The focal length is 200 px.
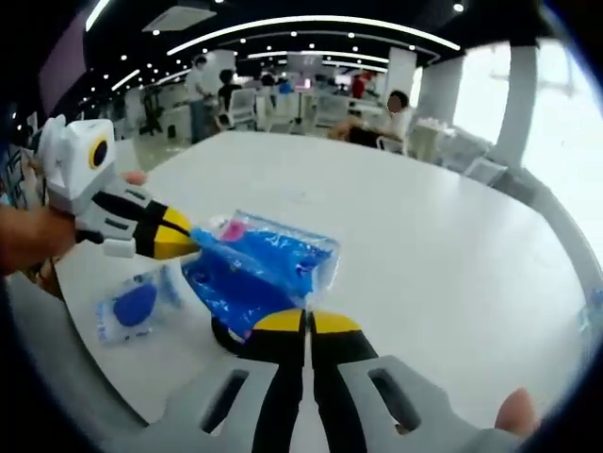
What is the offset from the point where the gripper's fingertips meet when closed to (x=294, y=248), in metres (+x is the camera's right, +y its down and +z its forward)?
(-0.020, -0.035, 0.034)

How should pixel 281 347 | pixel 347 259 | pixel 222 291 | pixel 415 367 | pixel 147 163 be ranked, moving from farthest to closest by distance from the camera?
1. pixel 147 163
2. pixel 347 259
3. pixel 415 367
4. pixel 222 291
5. pixel 281 347

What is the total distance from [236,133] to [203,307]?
1.075 meters

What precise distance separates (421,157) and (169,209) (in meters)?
3.051

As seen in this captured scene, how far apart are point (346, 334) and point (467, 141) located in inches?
98.81

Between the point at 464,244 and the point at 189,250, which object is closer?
the point at 189,250

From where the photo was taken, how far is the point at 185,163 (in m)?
0.708

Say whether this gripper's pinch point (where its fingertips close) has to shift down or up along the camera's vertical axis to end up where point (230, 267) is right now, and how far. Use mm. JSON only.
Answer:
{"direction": "up", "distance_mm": 20}

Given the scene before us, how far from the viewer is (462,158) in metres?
1.639

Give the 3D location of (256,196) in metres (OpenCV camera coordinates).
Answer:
(-0.128, -0.070, 0.519)

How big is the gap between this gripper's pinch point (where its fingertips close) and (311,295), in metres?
0.010

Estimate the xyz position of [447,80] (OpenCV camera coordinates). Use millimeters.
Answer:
(3237, -3245, 2793)

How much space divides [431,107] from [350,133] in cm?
371.8

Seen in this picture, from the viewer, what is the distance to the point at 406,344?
0.232 metres

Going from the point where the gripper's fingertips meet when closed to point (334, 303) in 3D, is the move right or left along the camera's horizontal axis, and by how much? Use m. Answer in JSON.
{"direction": "right", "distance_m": 0.034}

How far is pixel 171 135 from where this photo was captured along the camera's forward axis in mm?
3831

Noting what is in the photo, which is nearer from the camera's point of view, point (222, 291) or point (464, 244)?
point (222, 291)

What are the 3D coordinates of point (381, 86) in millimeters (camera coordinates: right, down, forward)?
(2113, -3799, 4327)

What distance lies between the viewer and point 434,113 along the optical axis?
3571 millimetres

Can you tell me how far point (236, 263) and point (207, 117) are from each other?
385.1 centimetres

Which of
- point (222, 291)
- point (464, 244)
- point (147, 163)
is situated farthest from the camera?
point (147, 163)

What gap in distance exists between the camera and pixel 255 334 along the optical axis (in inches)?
3.10

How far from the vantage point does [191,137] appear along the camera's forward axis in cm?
316.9

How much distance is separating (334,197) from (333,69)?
5.585m

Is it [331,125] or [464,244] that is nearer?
[464,244]

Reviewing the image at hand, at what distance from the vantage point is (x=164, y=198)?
1.653 ft

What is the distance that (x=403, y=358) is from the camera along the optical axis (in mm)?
215
